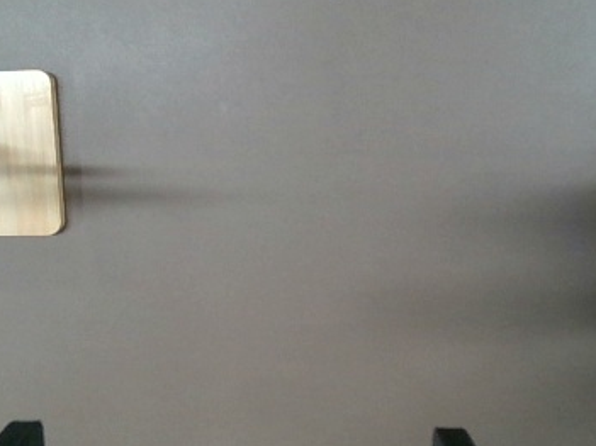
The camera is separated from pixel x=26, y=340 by 67 cm.
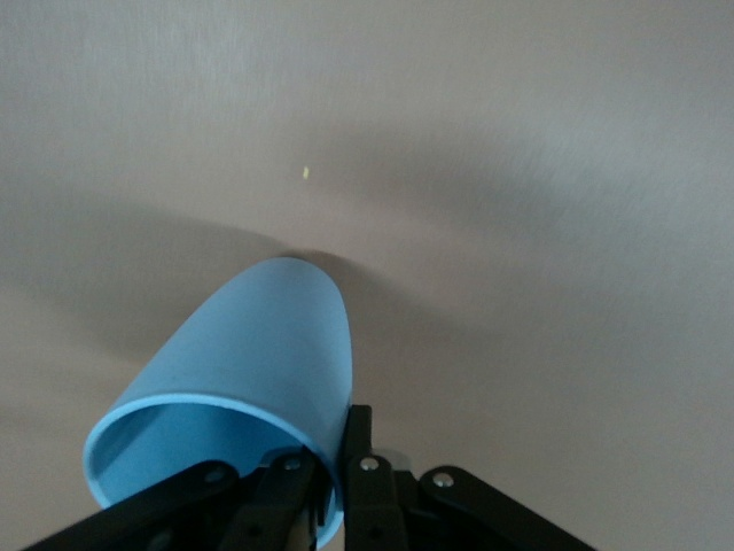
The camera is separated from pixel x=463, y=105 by 21 cm.
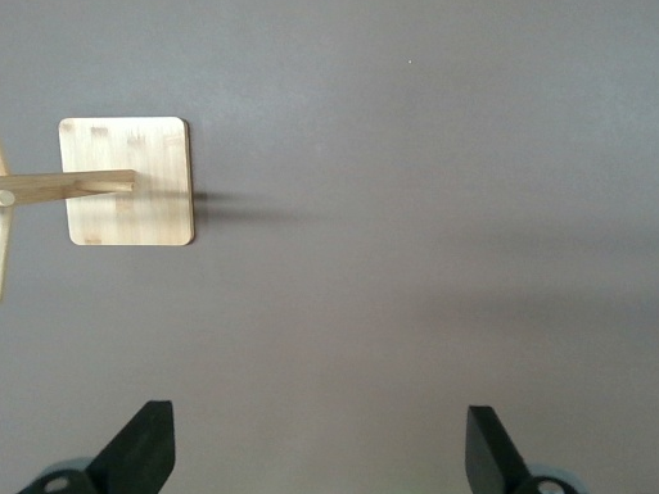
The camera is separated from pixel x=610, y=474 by 66 cm.
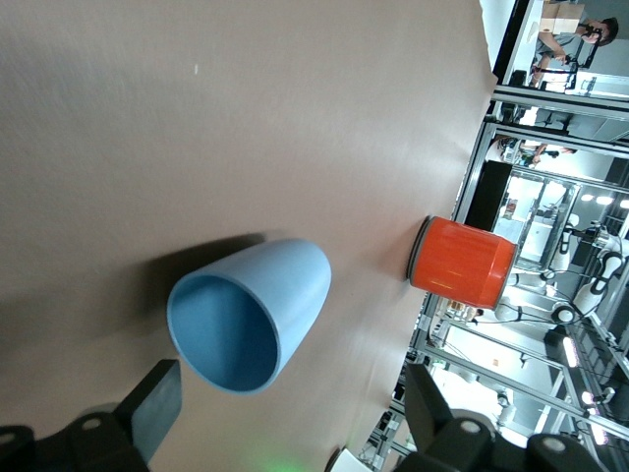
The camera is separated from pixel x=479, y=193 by 189 cm.
